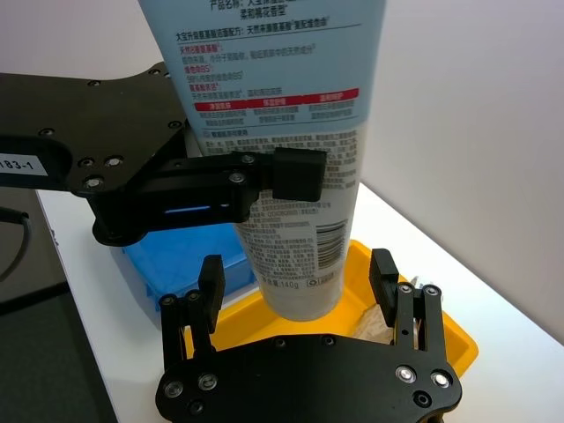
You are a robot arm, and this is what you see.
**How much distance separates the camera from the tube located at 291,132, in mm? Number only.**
110

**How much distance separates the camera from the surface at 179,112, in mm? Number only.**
120

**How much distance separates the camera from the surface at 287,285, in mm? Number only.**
168

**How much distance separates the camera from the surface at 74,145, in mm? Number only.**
106

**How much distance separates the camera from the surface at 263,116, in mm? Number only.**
107

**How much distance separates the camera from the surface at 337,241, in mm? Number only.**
149

